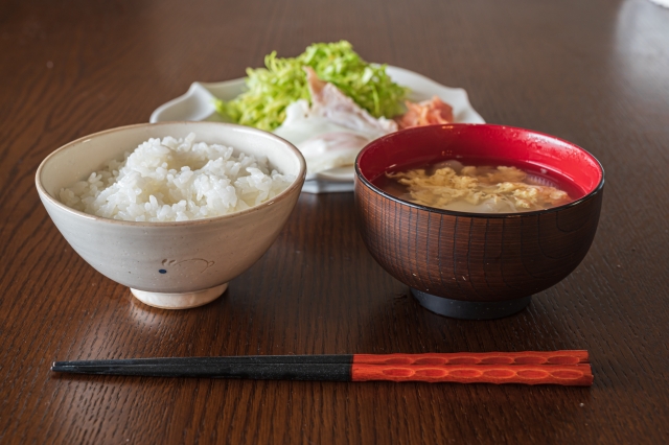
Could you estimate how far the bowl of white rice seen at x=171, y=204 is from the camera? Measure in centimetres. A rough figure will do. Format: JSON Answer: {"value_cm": 46}
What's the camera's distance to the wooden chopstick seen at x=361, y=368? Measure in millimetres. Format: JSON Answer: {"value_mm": 415}
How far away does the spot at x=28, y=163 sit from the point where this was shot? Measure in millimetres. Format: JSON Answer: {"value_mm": 597}
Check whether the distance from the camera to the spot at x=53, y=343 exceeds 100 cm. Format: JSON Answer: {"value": false}
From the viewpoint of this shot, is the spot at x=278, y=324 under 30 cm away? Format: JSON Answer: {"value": false}
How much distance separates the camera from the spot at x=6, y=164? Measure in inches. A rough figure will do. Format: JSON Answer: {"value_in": 23}
